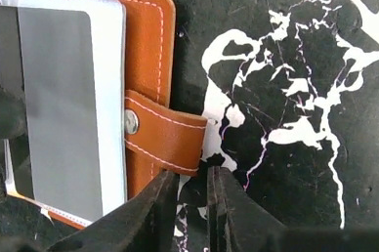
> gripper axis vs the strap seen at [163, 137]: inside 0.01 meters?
No
